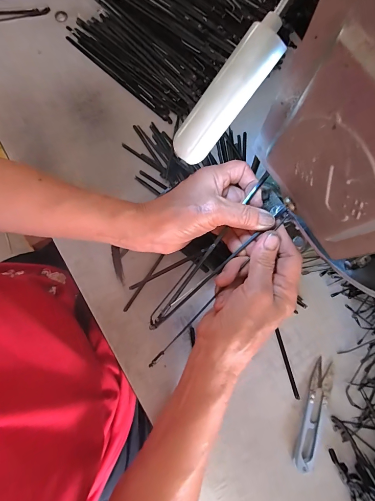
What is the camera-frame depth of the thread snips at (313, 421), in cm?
28.4
